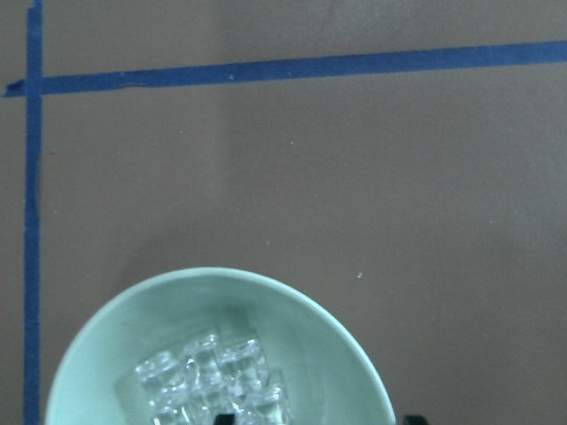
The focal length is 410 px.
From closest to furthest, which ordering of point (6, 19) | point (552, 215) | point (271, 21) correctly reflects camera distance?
1. point (552, 215)
2. point (271, 21)
3. point (6, 19)

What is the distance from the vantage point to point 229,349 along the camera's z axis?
0.659 ft

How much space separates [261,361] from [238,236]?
0.205ft

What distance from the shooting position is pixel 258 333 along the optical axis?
202 millimetres

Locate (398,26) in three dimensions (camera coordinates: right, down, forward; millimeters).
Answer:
(56, -92, 202)

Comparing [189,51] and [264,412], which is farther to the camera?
[189,51]

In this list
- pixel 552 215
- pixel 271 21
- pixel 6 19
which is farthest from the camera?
pixel 6 19

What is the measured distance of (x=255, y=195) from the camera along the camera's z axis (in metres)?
0.210

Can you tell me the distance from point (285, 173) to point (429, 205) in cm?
7.2

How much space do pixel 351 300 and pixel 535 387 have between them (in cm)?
9.3

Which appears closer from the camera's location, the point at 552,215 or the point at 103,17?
the point at 552,215

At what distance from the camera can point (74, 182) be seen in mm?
224

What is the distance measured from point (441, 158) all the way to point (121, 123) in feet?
0.547

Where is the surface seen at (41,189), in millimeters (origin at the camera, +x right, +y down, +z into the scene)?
(-135, -12, 227)

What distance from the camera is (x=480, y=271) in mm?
194

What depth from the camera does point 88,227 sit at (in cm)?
22.2

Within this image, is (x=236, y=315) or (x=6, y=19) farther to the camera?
(x=6, y=19)

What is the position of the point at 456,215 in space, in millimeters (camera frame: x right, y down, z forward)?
(82, 2, 196)

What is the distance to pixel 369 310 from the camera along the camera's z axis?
0.657 feet

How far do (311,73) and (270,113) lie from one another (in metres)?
0.029

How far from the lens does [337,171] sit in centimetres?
20.4

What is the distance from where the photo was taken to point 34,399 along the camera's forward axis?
22.4 cm

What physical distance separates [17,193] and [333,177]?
0.578 feet
